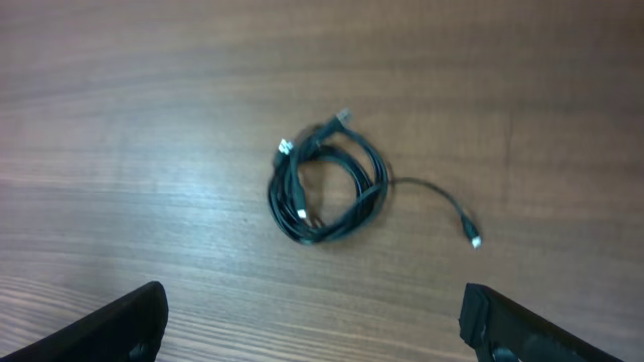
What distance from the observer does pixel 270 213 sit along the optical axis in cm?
34.1

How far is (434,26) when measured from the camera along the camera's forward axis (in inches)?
13.93

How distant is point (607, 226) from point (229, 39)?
0.444 meters

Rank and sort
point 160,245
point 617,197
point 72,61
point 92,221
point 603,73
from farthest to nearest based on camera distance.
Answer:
point 72,61 > point 92,221 > point 160,245 > point 603,73 > point 617,197

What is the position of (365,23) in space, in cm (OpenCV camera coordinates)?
(5.4, -18.2, 37.7)

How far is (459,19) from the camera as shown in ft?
1.144

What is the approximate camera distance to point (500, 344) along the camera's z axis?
0.259 feet

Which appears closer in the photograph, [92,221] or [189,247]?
[189,247]

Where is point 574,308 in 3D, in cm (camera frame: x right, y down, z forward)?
(20.1, 10.1, 25.4)

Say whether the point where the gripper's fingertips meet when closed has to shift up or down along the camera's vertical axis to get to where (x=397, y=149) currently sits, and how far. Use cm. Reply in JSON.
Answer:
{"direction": "up", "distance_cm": 6.6}

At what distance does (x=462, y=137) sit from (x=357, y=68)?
13.5 centimetres

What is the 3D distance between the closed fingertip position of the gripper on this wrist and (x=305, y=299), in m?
0.227

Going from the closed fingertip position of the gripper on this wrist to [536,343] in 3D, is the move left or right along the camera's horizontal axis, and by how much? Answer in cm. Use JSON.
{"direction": "right", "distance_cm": 4.5}

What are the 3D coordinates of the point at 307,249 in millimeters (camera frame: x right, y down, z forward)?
(-11, 68, 320)

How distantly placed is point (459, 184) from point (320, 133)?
13.9 cm

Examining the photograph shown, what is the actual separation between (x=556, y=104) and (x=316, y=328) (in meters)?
0.304

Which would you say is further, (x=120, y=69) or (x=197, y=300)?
(x=120, y=69)

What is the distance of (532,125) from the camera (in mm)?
300

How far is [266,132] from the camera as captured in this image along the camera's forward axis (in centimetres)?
36.9

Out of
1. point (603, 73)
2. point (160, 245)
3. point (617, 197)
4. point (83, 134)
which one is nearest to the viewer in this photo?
point (617, 197)

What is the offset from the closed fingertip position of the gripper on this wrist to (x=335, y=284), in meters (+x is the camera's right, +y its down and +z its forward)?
(0.016, 0.062, 0.210)

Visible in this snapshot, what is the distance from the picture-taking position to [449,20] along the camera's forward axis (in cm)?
35.1

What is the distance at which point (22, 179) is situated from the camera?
44.6 centimetres

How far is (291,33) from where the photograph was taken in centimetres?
40.0

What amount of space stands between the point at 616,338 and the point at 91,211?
1.753 feet

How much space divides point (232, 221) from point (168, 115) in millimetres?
173

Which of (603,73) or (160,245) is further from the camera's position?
(160,245)
